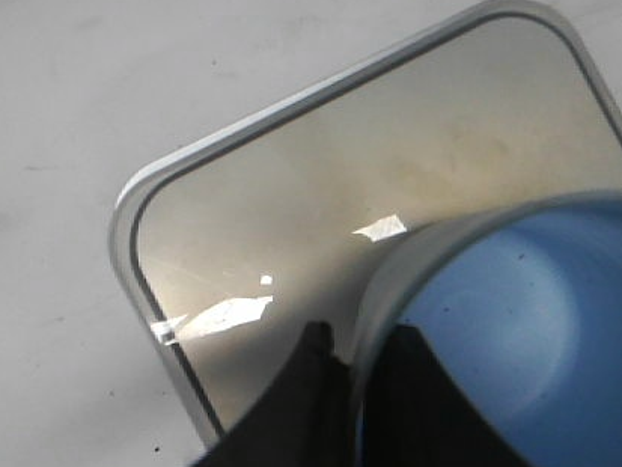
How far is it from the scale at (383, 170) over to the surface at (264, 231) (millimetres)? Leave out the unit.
36
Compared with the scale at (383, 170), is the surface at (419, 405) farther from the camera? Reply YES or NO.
NO
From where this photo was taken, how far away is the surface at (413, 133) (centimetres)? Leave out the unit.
19.9
